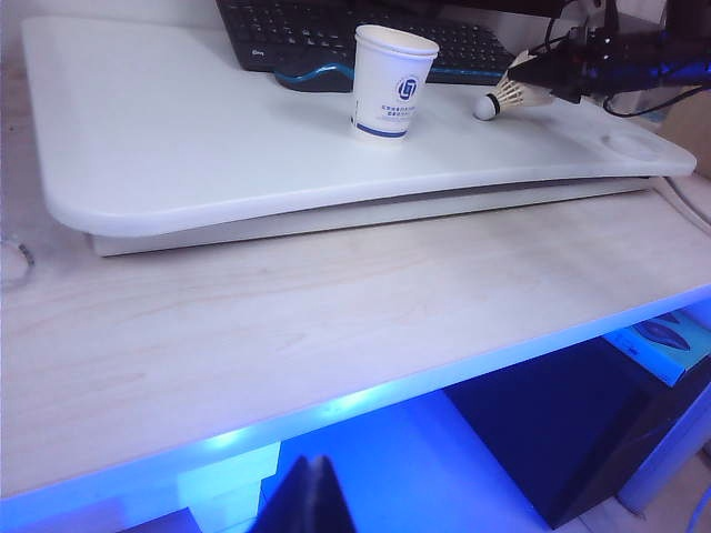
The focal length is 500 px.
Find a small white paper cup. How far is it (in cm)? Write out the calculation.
Location: (393, 58)
Endpoints: (354, 77), (420, 91)
Apparent size = √((420 - 354)² + (91 - 77)²) = 67 px
True size ≈ 6.1 cm
Depth = focal length × true size / apparent size = 500 × 6.1 / 67 = 45.5 cm
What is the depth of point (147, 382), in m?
0.28
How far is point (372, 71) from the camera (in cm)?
43.8
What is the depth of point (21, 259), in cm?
34.3
